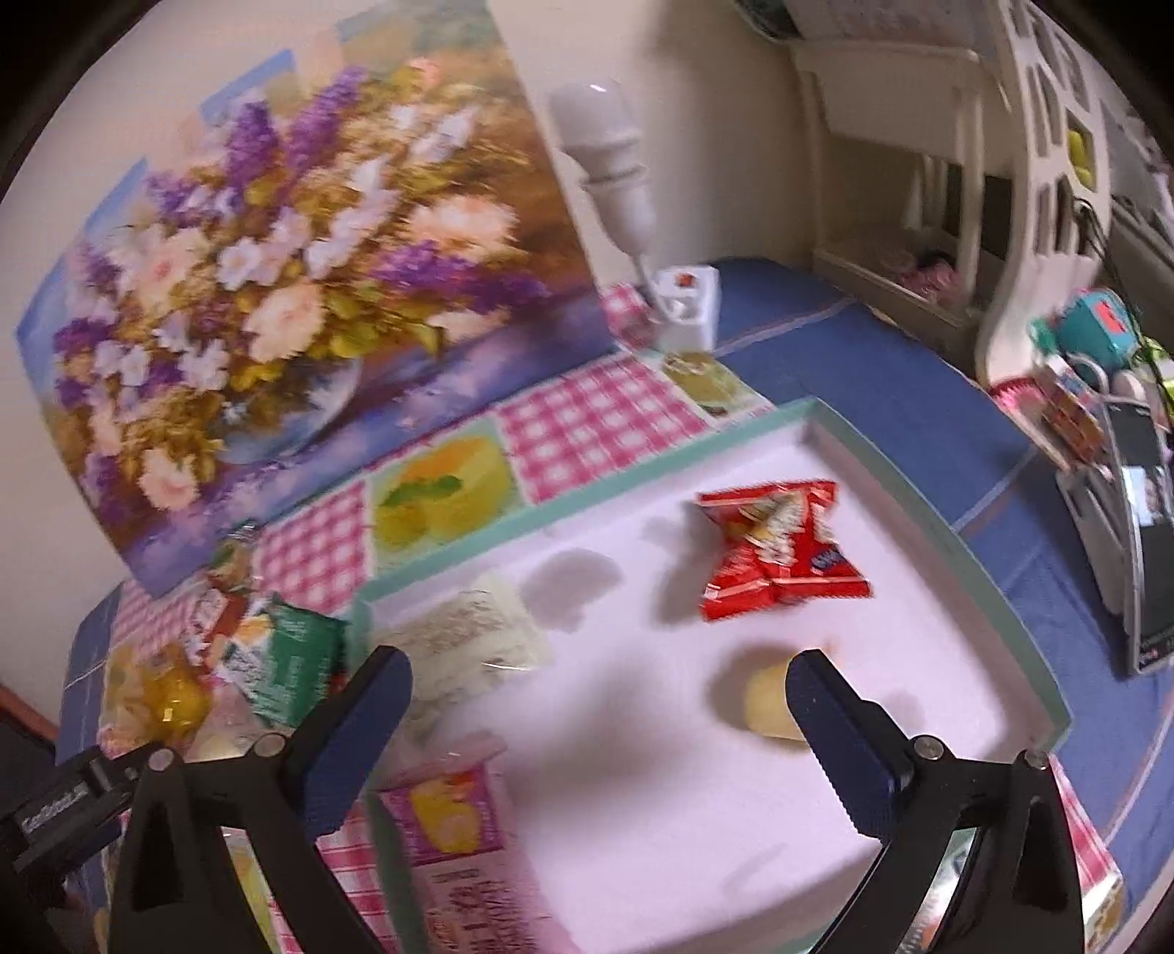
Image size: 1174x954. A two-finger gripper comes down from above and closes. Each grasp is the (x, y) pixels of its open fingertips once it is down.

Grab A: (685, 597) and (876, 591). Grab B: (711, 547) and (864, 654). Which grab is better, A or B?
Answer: A

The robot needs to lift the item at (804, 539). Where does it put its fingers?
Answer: [[756, 475], [779, 632]]

